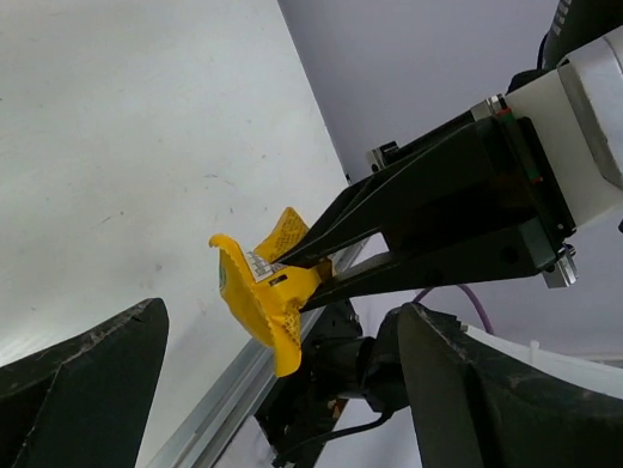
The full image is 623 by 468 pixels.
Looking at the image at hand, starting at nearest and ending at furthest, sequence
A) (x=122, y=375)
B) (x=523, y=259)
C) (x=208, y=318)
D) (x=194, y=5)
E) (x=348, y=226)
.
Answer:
(x=122, y=375) → (x=523, y=259) → (x=348, y=226) → (x=208, y=318) → (x=194, y=5)

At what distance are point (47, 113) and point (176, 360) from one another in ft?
0.629

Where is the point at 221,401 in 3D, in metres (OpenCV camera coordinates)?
(-0.074, 0.138, 0.378)

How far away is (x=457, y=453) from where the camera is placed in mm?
91

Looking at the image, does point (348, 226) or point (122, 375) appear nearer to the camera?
point (122, 375)

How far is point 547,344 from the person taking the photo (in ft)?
2.314

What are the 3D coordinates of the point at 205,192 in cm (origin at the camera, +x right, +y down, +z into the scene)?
(-9.1, -3.6, 40.2)

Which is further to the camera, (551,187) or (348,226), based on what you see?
(348,226)

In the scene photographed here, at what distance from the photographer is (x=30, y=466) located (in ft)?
0.238

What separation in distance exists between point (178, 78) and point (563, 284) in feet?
1.100

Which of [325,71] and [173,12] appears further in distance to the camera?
[325,71]

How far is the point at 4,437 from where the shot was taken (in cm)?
6.6

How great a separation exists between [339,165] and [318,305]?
0.418 metres

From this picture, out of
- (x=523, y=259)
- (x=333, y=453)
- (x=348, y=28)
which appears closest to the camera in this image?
(x=523, y=259)

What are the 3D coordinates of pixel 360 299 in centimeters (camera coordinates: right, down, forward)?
(6.3, 8.6, 60.9)

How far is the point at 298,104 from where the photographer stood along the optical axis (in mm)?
553

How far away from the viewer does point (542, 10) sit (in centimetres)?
51.0

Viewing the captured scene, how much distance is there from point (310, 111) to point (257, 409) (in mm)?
349

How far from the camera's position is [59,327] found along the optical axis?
10.91 inches

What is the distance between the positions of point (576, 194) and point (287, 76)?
0.424m

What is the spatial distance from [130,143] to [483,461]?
0.332 meters

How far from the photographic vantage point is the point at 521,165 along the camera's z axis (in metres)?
0.178

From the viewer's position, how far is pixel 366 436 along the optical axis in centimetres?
57.3
